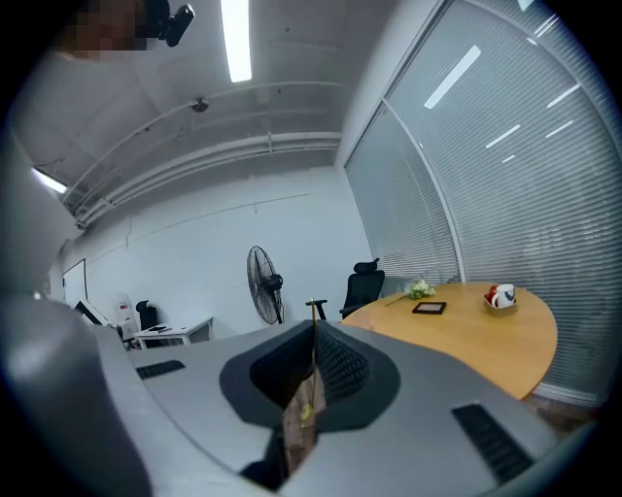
(1) So how far is the spot at [257, 261] from the spot at [266, 141]?
1) 3 ft 2) 5 ft
Solution: 2
(2) Tell me how far into the scene the spot at [266, 141] sits, measured from the camera.
1) 32 ft 2) 5 ft 3) 9 ft 4) 17 ft
Solution: 2
(3) Is the spot at [293, 127] at a shallower depth than the spot at [222, 319]?
1) Yes 2) No
Solution: 2
(4) Is the spot at [257, 261] more distant from the camera than 3 ft?
1) No 2) Yes
Solution: 2
(5) Let me know the depth of the spot at [329, 139].
1) 3 ft 2) 6 ft
Solution: 2
(6) Tell me how far into the scene the spot at [413, 240] sits, measured from the camera.
1) 4 ft 2) 6 ft
Solution: 1
(7) Say the depth of the spot at [252, 159].
1) 7 ft 2) 11 ft
Solution: 1
